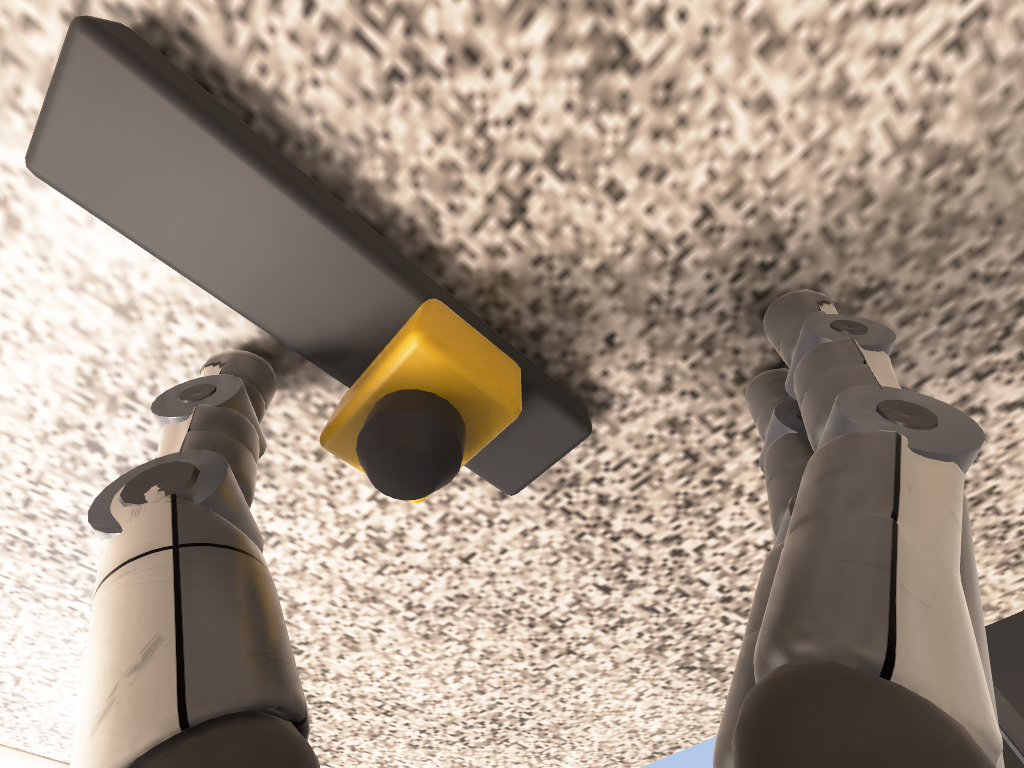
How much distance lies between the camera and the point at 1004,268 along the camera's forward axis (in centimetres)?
11.9

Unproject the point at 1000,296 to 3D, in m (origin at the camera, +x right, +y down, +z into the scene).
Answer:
(0.131, -0.023, 0.123)

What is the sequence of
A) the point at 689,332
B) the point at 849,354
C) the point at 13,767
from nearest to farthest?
the point at 849,354, the point at 689,332, the point at 13,767

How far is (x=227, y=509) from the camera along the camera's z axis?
0.257ft

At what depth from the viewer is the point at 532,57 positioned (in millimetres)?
97

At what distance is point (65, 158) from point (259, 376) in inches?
2.26

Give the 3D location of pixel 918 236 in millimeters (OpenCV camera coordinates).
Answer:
(102, -37, 115)

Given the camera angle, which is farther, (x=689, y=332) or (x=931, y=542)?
(x=689, y=332)

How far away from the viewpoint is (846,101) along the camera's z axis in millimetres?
101

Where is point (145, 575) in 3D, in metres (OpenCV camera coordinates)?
(-0.048, 0.025, 0.061)

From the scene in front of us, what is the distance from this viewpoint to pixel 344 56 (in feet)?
0.32

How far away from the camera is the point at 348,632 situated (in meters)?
0.20

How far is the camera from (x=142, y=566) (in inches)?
2.44

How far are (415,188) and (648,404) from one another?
8.9cm

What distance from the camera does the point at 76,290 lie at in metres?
0.12

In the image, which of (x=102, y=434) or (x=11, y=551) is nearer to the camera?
(x=102, y=434)

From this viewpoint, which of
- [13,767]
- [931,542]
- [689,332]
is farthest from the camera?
[13,767]

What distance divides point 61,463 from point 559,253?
0.18 m

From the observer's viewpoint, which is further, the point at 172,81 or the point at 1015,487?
the point at 1015,487

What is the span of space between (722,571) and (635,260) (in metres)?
0.13

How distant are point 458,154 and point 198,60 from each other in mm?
57

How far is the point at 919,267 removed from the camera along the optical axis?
0.391 ft

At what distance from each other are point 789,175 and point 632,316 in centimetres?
4.8
